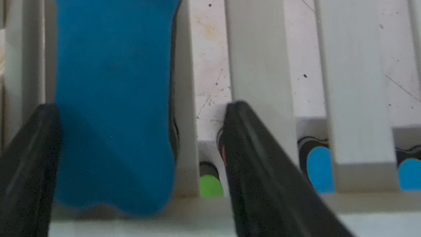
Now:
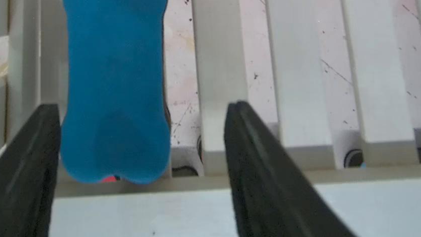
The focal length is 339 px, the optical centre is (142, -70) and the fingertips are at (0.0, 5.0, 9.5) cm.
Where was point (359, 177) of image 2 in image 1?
out of view
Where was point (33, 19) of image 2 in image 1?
[35, 8]
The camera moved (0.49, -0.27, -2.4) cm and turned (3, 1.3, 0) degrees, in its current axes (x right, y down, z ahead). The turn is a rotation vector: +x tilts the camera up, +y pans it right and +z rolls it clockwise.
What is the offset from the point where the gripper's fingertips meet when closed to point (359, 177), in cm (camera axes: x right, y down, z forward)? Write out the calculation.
Match in image 1: out of view, so can't triangulate
Depth ≈ 11.9 cm
Right of the camera ≈ 7.6 cm
Down from the camera ≈ 8.1 cm
Offset = (right, down, depth) - fingertips = (7.6, 8.1, 11.9) - (0.0, 5.0, 9.5) = (7.6, 3.1, 2.4) cm
Between the fingers? no
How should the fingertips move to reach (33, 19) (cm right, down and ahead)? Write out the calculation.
Match in image 1: (35, 8)
Lens distortion: small, but non-square pixels can throw off triangulation
Depth ≈ 13.0 cm
Right of the camera ≈ -4.2 cm
Down from the camera ≈ 3.2 cm
Offset = (right, down, depth) - fingertips = (-4.2, 3.2, 13.0) - (0.0, 5.0, 9.5) = (-4.2, -1.8, 3.5) cm
Between the fingers? no
